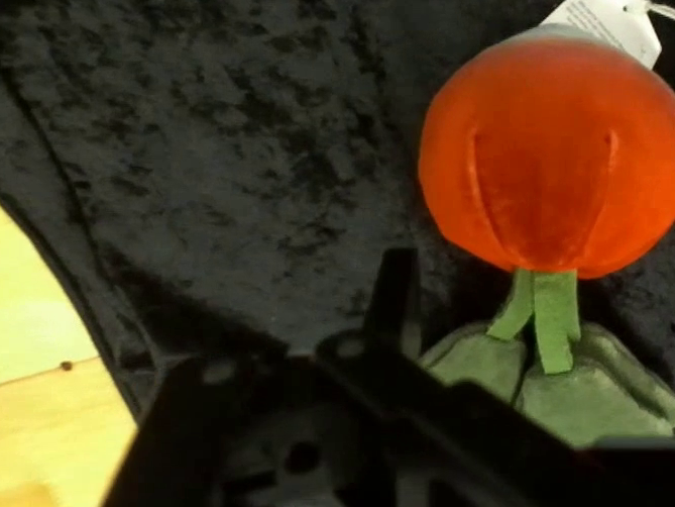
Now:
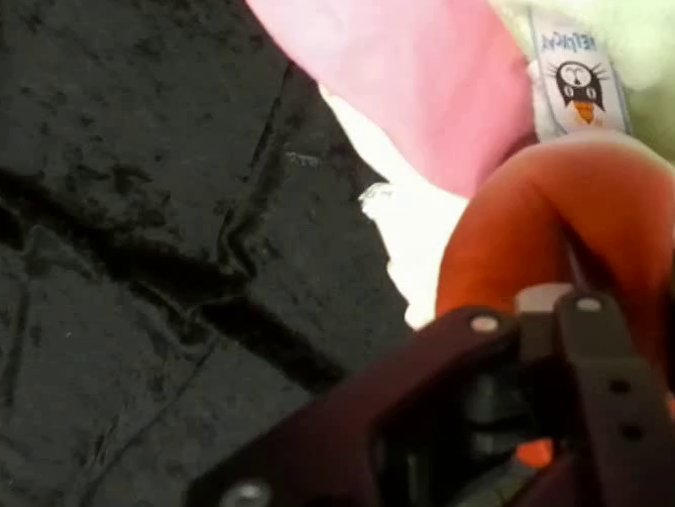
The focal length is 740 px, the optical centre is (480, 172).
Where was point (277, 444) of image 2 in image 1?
on the gripper
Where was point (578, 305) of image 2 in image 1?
on the gripper
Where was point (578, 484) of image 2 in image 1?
on the gripper
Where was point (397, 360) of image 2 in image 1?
on the gripper
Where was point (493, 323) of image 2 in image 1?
on the gripper
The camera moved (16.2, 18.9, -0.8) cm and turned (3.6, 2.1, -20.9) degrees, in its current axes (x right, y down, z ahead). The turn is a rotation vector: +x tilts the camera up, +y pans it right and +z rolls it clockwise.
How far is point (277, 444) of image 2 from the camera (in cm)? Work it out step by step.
Same point in image 1: it moves with the camera, so can't triangulate
Estimated depth: about 9.2 cm
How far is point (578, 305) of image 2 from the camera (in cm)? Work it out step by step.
Same point in image 1: it moves with the camera, so can't triangulate
Estimated depth: about 12.8 cm
